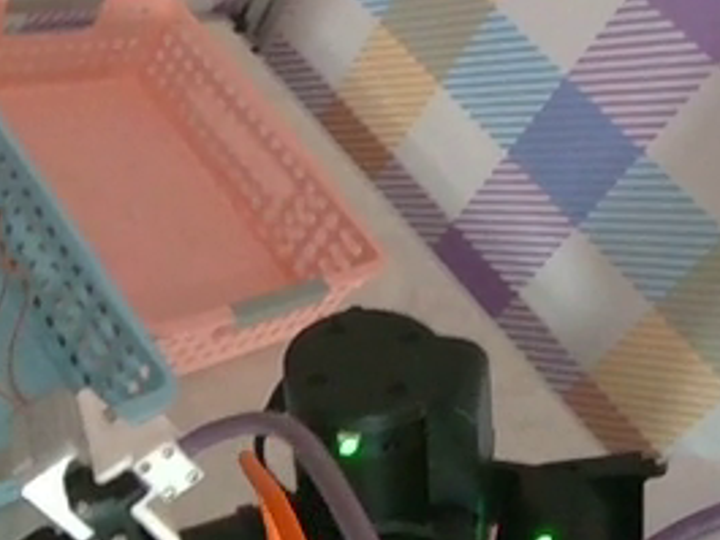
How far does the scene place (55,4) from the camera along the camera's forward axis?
2.451ft

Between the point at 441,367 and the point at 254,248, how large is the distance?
0.440m

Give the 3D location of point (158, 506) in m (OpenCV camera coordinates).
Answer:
(-0.068, 0.079, 0.357)

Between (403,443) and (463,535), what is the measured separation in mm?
43

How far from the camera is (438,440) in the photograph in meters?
0.355

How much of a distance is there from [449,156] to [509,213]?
0.252ft

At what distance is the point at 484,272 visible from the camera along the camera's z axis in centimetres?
95.5

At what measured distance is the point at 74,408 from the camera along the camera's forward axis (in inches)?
13.95

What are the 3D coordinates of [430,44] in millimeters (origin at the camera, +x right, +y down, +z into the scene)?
(61, -198, 937)

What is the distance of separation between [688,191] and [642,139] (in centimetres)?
5.3

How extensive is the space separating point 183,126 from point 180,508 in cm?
33.8

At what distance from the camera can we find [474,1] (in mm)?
900

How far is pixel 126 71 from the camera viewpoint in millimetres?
846

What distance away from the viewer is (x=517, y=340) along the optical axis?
37.36 inches

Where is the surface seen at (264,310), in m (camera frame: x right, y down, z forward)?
(-0.057, 0.024, 0.635)

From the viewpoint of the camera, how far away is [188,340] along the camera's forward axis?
0.615 meters

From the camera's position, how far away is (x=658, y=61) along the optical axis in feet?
2.660
